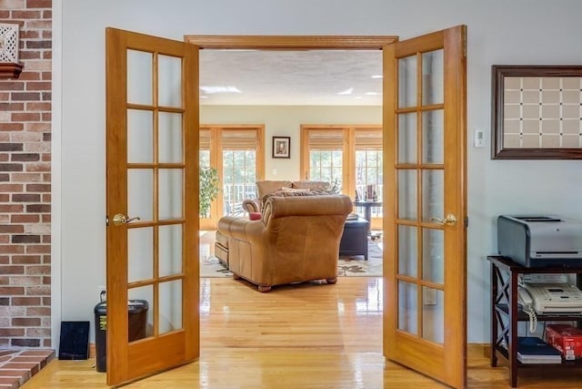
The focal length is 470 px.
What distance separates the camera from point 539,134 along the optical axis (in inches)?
120

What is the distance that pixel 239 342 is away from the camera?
11.1ft

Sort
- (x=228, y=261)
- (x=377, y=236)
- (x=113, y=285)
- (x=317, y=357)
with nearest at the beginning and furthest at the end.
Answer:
(x=113, y=285), (x=317, y=357), (x=228, y=261), (x=377, y=236)

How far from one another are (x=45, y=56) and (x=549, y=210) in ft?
11.2

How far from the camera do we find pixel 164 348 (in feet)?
9.45

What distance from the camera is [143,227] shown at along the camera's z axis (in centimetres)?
278

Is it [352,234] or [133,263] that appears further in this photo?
[352,234]

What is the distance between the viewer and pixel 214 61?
18.5ft

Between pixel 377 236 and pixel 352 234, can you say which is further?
pixel 377 236

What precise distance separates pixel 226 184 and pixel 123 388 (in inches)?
290

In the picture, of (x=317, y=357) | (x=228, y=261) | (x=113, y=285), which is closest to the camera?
(x=113, y=285)

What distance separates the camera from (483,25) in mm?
3051

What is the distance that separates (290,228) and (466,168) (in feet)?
7.45

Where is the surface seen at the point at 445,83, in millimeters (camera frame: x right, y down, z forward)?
(875, -629, 2666)

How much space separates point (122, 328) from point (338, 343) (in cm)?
150

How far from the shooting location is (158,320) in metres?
2.88

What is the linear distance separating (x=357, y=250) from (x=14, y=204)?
4.41m

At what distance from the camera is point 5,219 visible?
3043 millimetres

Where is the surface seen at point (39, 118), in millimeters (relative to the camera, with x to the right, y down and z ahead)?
(-1627, -488, 3041)

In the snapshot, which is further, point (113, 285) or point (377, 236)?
point (377, 236)

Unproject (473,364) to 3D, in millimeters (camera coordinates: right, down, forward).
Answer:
(1147, 1070, 2957)

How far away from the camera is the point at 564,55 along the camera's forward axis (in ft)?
10.00

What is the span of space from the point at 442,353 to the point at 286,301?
6.56 feet
